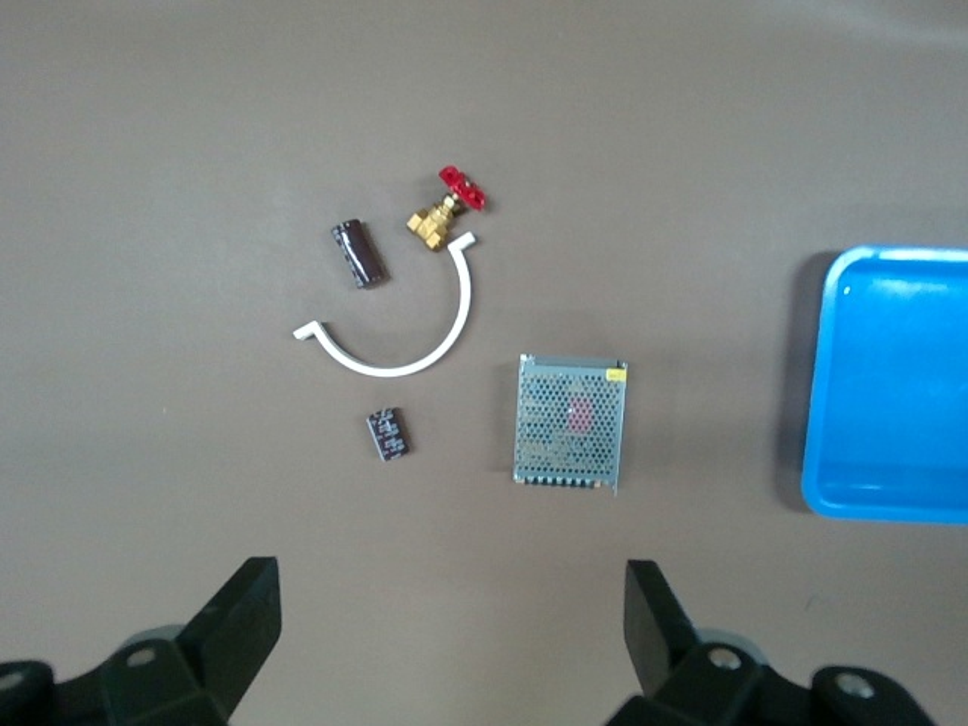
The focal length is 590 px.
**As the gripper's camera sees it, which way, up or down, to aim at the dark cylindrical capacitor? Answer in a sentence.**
Nudge it up.

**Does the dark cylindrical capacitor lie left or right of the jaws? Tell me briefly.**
Easy: left.

